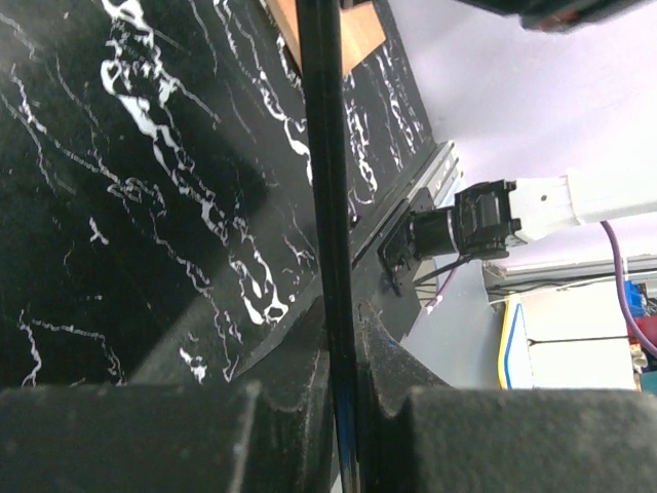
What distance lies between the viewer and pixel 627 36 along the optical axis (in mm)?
612

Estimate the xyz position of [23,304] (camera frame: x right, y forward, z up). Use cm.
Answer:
(-14.6, 21.8, -2.8)

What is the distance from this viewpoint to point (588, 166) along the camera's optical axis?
2.383 ft

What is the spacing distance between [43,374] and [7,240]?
6.6 cm

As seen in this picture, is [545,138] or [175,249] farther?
[545,138]

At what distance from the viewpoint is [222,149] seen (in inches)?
13.48

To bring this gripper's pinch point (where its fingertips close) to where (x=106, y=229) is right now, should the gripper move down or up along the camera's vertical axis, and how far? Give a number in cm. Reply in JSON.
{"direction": "up", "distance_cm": 2.9}

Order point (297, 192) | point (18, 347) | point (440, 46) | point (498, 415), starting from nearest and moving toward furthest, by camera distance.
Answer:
point (498, 415), point (18, 347), point (297, 192), point (440, 46)

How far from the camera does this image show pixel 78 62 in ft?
0.85

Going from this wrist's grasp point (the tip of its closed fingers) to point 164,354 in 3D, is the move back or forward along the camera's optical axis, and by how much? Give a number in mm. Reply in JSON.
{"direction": "forward", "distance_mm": 126}

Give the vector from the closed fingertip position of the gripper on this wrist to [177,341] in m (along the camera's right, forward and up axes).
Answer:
(-0.100, 0.134, -0.041)

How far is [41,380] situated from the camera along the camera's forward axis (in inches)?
8.64

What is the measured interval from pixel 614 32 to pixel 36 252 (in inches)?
29.45

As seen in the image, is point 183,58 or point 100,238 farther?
point 183,58

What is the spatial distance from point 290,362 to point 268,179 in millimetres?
308

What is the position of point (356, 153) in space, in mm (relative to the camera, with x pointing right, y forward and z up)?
(33, 516, 108)

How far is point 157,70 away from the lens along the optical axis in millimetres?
305

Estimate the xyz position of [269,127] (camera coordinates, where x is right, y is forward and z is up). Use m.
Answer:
(-0.051, 0.392, 0.103)

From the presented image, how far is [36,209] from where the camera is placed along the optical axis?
0.23 metres

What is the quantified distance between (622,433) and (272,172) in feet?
1.22

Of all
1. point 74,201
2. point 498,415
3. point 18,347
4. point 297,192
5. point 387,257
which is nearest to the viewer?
point 498,415

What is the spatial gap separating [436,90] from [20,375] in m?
0.73

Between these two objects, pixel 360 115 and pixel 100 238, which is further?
pixel 360 115

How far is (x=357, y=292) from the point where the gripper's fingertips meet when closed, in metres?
0.32

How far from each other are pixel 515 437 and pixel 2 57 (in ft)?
0.94

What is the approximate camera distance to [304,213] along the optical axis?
0.41m

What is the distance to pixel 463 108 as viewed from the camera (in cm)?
76.2
